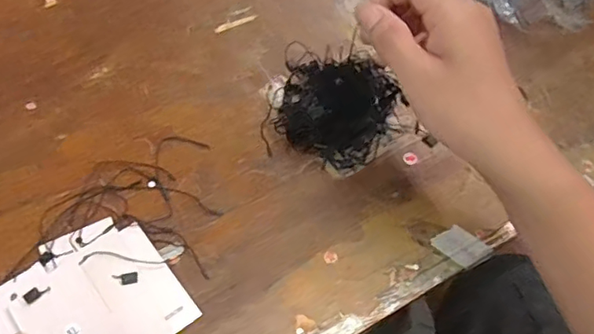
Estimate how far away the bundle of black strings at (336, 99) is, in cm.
42.4
